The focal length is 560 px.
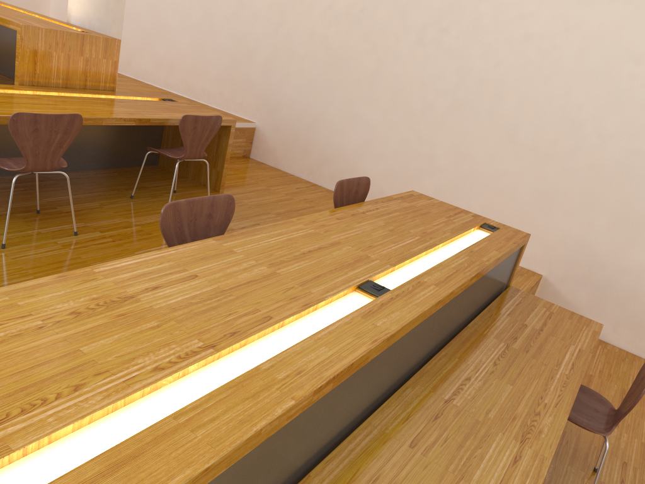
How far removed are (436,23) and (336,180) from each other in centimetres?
167

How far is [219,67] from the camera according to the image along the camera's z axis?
596cm

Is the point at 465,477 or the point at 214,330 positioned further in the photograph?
the point at 465,477

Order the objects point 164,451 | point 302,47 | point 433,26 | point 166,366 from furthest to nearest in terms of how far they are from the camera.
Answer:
point 302,47
point 433,26
point 166,366
point 164,451

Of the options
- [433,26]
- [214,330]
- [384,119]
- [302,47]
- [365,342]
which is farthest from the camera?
[302,47]

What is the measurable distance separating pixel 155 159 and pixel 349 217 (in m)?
2.74

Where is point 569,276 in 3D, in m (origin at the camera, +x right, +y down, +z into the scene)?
(1.96, 0.28, 4.45)

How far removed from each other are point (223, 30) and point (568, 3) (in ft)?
11.1

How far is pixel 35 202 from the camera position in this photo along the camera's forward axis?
11.4 feet

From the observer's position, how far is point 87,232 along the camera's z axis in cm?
324

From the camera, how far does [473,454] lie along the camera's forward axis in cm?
171

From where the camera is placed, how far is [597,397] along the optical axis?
2686 millimetres

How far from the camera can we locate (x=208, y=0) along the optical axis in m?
5.89

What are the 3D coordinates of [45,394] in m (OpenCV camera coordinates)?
(-0.53, 0.29, 1.07)

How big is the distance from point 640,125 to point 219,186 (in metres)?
3.19

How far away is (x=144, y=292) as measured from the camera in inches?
60.1

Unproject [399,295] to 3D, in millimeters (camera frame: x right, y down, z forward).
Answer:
(263, 183, 1918)

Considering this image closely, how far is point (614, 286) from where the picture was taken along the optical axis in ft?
14.0

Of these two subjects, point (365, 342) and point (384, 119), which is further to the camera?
point (384, 119)

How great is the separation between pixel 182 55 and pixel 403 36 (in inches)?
105

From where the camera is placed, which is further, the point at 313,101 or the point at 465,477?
the point at 313,101

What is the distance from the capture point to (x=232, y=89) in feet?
19.4

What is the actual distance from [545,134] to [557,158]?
0.69 ft
